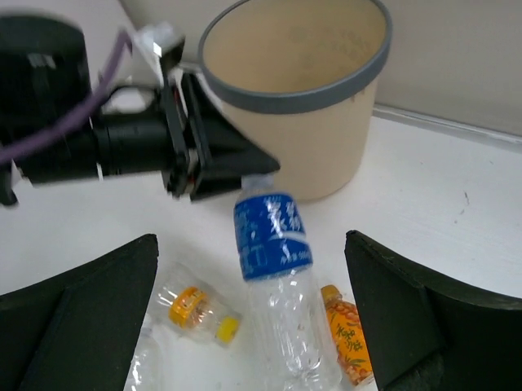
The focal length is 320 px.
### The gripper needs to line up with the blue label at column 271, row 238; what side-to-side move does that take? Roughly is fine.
13 mm to the right

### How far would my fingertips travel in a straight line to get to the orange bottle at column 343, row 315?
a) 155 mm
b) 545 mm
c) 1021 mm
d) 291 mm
d)

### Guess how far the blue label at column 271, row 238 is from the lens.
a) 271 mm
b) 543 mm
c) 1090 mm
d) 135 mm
a)

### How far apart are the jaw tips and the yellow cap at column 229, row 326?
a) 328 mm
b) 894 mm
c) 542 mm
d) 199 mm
a)

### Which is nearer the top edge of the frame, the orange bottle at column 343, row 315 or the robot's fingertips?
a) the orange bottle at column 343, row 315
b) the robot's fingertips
b)

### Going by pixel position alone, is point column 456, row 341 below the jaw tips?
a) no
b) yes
b)

